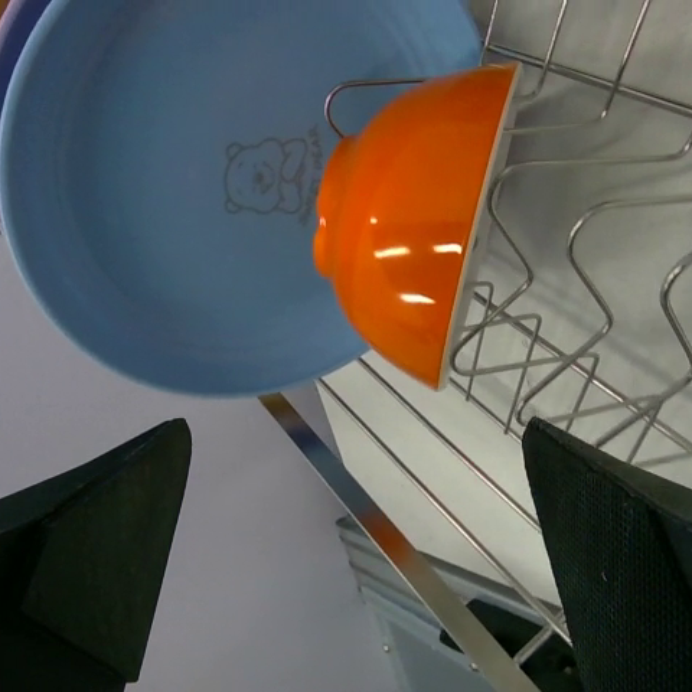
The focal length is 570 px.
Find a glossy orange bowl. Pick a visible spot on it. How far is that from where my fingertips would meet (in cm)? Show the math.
Where the fingertips would meet: at (353, 423), depth ~ 14.9 cm
Glossy orange bowl: at (402, 191), depth ~ 16.6 cm
Ahead = object depth - fingertip depth = 16.6 - 14.9 = 1.7 cm
Right of the fingertips ~ 1.4 cm
Down from the fingertips ~ -6.6 cm
Straight-line distance = sqrt(ahead**2 + right**2 + down**2) = sqrt(1.7**2 + 1.4**2 + (-6.6)**2) = 7.0 cm
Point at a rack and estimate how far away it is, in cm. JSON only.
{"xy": [666, 248], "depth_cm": 21.7}
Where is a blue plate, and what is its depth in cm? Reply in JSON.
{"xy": [166, 140], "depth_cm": 20.5}
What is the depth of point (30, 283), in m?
0.19
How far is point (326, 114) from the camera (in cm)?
21.3
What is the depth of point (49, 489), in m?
0.10
